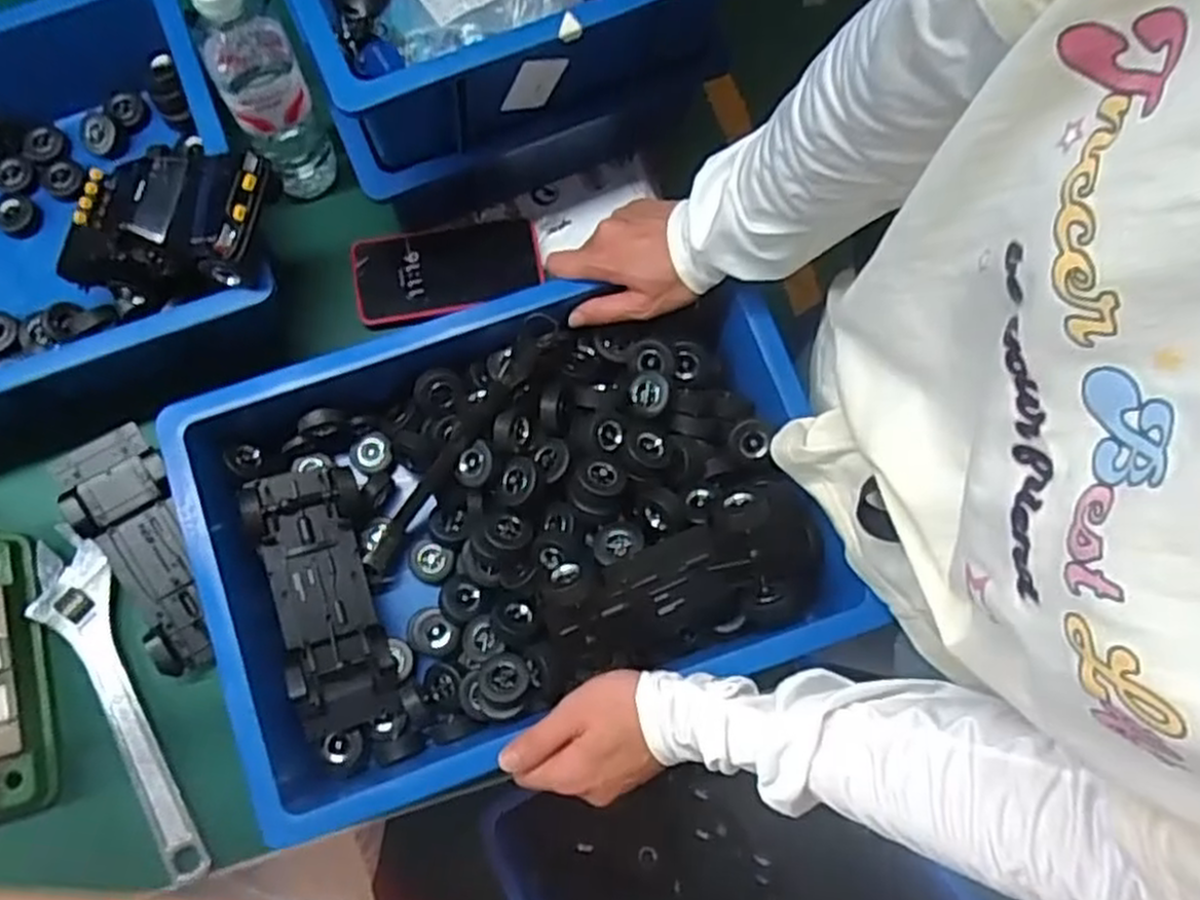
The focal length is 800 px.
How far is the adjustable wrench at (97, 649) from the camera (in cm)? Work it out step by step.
Edge pixels: (57, 525), (181, 886)
True size parallel to the image plane ≈ 29.9 cm
Size in the image = √((181 − 57)² + (886 − 525)²) = 382 px
Depth = focal length × true size / size in the image = 800 × 29.9 / 382 = 62.6 cm
